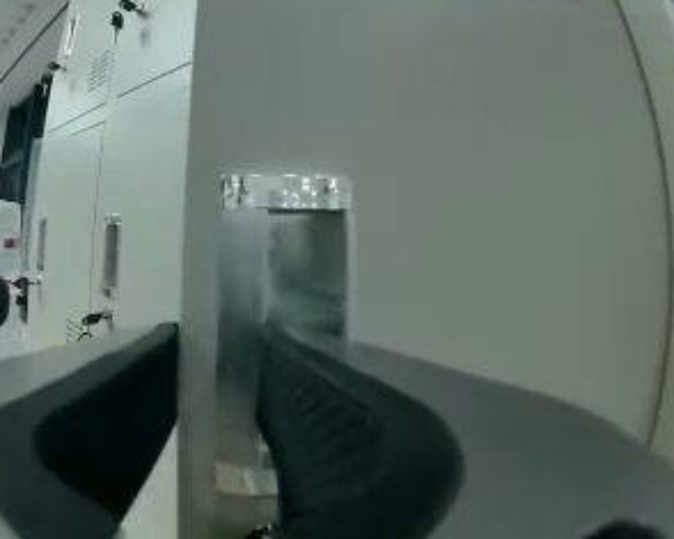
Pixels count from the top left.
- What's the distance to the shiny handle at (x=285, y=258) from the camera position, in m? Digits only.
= 0.117
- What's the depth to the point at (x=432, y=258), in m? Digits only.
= 0.128
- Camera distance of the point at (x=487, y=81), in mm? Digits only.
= 125
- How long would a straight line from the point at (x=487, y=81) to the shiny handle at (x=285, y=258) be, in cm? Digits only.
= 10.3
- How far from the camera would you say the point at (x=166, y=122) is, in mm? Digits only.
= 335
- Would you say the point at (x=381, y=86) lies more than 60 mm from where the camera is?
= yes
